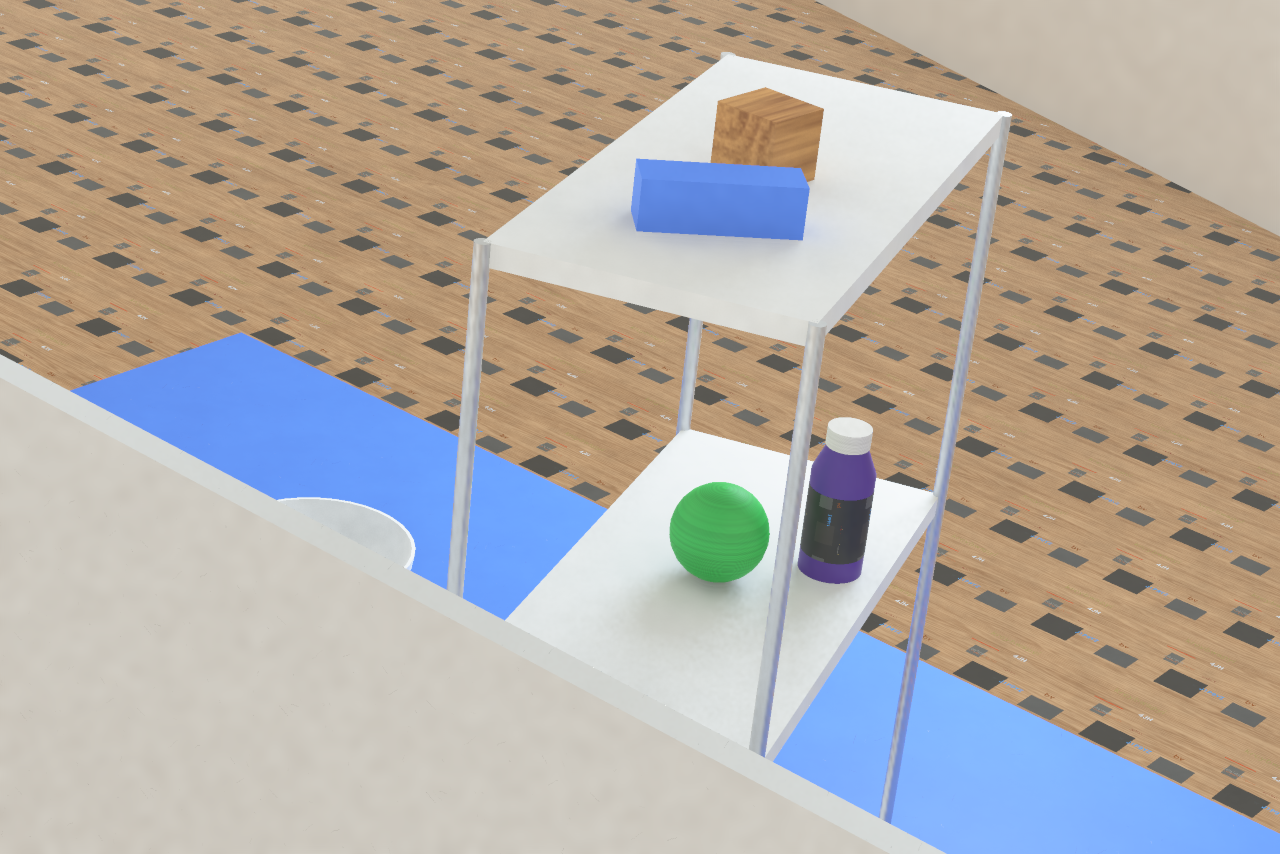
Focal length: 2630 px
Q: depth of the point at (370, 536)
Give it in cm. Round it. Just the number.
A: 232
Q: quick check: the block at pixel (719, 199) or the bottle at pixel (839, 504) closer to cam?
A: block
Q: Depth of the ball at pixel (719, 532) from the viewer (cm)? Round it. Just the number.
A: 171
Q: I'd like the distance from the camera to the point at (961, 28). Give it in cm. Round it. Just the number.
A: 664
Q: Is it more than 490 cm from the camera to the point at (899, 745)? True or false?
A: False
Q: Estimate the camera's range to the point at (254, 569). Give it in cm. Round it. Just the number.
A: 145
